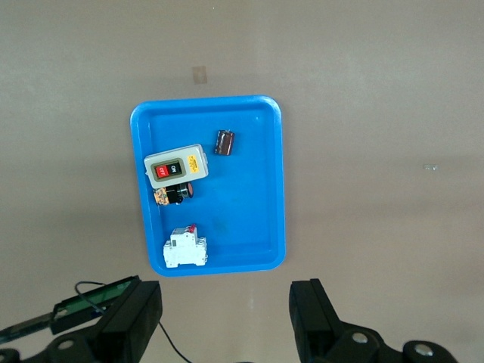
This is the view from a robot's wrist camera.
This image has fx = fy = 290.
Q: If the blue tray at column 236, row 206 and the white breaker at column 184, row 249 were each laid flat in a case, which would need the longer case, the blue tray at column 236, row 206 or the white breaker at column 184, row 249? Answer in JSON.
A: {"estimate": "the blue tray"}
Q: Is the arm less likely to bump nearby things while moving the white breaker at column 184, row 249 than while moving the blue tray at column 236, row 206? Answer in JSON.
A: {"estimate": "yes"}
